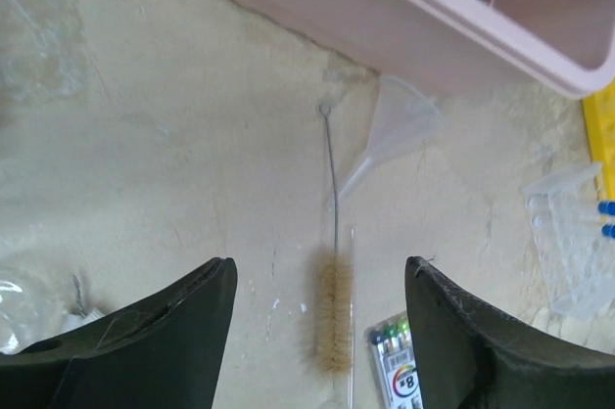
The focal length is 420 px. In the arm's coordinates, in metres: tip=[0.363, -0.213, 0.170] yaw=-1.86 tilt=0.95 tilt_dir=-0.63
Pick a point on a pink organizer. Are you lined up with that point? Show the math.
Pink organizer: at (379, 8)
Where the gripper would land if it went straight down: (234, 242)
Gap right in the image ≈ 0.047 m
Gap up in the image ≈ 0.122 m
Image right, in the arm's axes = (cos(yaw), sin(yaw)) = (cos(-1.86), sin(-1.86)) = (-0.285, -0.958)
Image up, in the arm's axes = (-sin(yaw), cos(yaw)) = (0.958, -0.285)
Move = gap right * image right + gap up * image up = 0.047 * (-0.285, -0.958) + 0.122 * (0.958, -0.285) = (0.103, -0.080) m
Target = tip + move = (0.363, -0.213) + (0.103, -0.080) = (0.466, -0.293) m
Distance to move = sqrt(0.103^2 + (-0.080)^2) = 0.130 m
Lined up (within 0.02 m)? 0.130 >= 0.02, so no
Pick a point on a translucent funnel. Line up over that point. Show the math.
Translucent funnel: at (408, 120)
Where the gripper would land if it went straight down: (234, 242)
Gap right in the image ≈ 0.139 m
Gap up in the image ≈ 0.096 m
Image right, in the arm's axes = (cos(yaw), sin(yaw)) = (cos(-1.86), sin(-1.86)) = (-0.285, -0.958)
Image up, in the arm's axes = (-sin(yaw), cos(yaw)) = (0.958, -0.285)
Move = gap right * image right + gap up * image up = 0.139 * (-0.285, -0.958) + 0.096 * (0.958, -0.285) = (0.052, -0.161) m
Target = tip + move = (0.363, -0.213) + (0.052, -0.161) = (0.415, -0.374) m
Distance to move = sqrt(0.052^2 + (-0.161)^2) = 0.169 m
Lined up already (within 0.02 m)? 0.169 >= 0.02, so no
